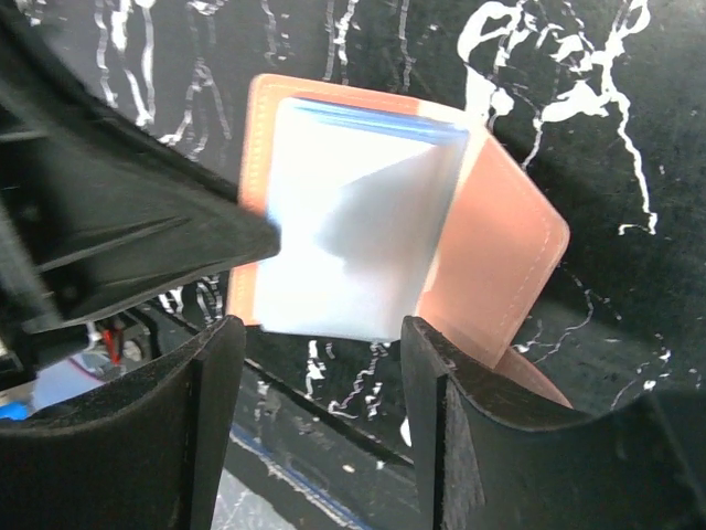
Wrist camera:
(1) For this image, determine the depth of the spot at (x=450, y=36). (Unit: centimeters) Round it. Leave out the unit.
Solution: 17
(2) How far is the spot at (x=151, y=451) from where the picture was taken? (Unit: centimeters) Round it. Leave out the unit.
Solution: 8
(3) Measure the spot at (x=75, y=216) to the spot at (x=151, y=451), straight line. (Unit: centimeters) Round it. Leave out the unit.
Solution: 10
